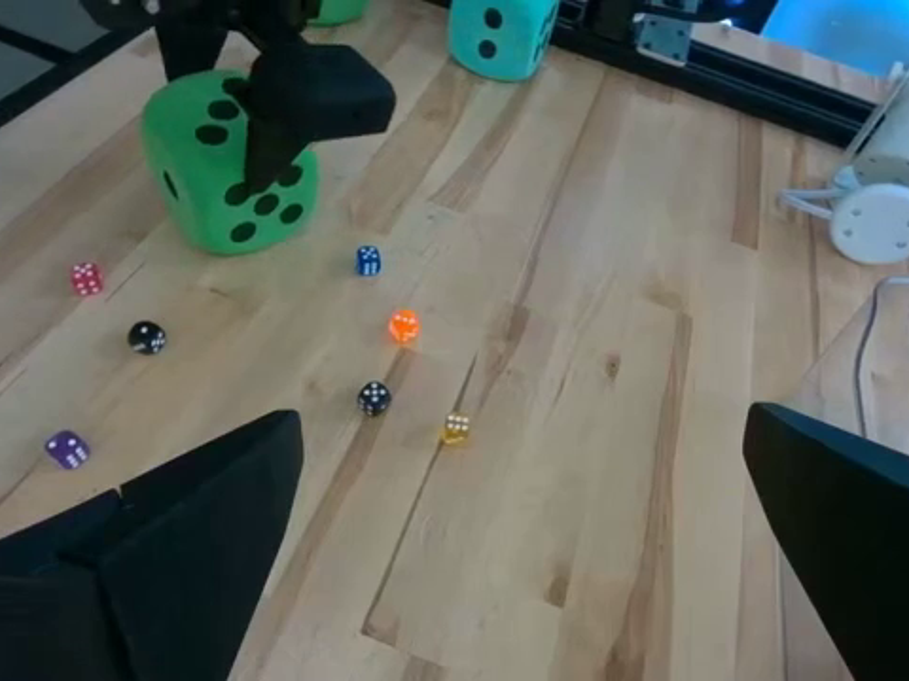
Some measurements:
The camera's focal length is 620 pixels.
1. In 3D, how far are the fingertips from the tiny dice at (86,273)?
I'd put it at 0.338 meters.
2. how far till the fingertips are even with the orange die at (404,322)
Around 0.254 meters to go.
3. sideways offset the blue die at (366,254) vs gripper
It's 0.083 meters to the left.
4. How far should you strafe to line up with the fist-sized green die at (231,220)?
From here, 0.155 meters to the left.
5. Suppose you drive the end effector forward by 0.1 meters. Would you still come up short of the blue die at (366,254)?
yes
6. side-to-side offset of the orange die at (404,322) from fingertips
Should be 0.056 meters to the left.
7. What's the approach-axis offset to the fist-sized green die at (231,220) from the fingertips?
0.263 meters ahead.
